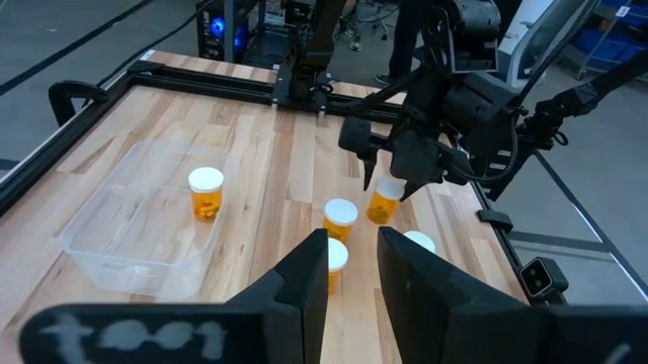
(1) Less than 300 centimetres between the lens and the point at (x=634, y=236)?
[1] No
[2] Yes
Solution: 2
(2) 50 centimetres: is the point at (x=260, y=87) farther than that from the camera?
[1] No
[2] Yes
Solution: 2
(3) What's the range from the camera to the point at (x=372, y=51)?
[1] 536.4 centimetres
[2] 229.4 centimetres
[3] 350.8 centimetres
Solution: 3
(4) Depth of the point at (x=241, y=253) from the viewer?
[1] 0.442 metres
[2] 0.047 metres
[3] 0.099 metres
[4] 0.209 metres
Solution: 1
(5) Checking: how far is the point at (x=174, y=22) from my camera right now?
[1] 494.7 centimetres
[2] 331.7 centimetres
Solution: 2
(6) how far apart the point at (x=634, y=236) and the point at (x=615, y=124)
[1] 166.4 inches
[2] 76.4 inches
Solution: 2
